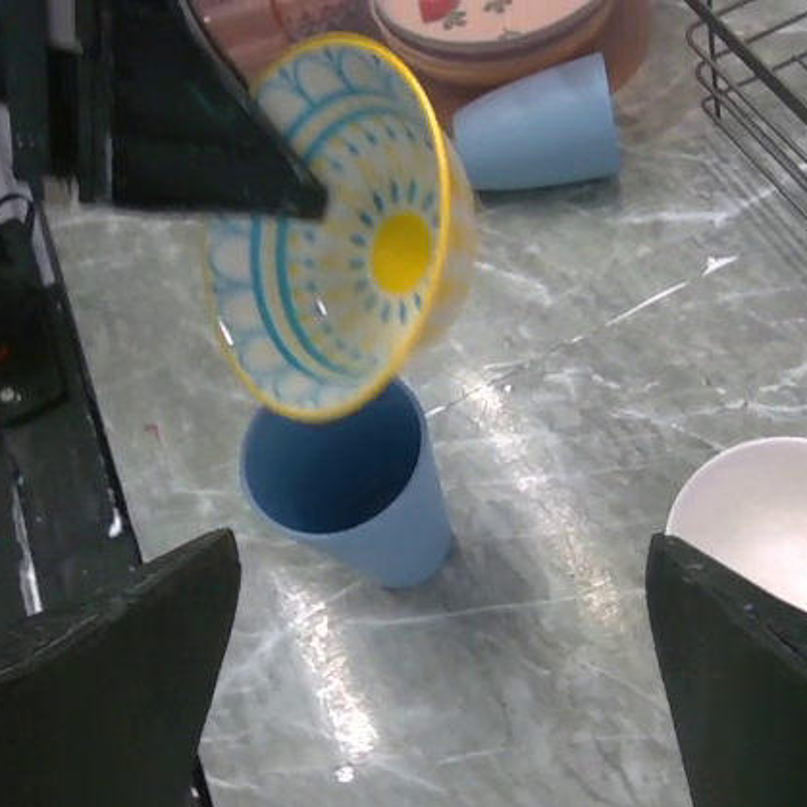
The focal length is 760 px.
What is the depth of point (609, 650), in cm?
40.4
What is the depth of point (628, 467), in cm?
44.7
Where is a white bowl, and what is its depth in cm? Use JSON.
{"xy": [800, 515], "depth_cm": 38.3}
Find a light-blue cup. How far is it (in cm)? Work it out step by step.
Position in the image: (542, 130)
Opposite edges: (525, 78), (545, 186)
Apparent size = √((545 − 525)² + (186 − 78)²) = 110 px
Actual size ≈ 6.9 cm
Depth = focal length × actual size / apparent size = 760 × 6.9 / 110 = 47.7 cm
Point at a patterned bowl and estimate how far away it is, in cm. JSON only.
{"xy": [324, 303], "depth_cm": 30.3}
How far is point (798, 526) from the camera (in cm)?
38.3
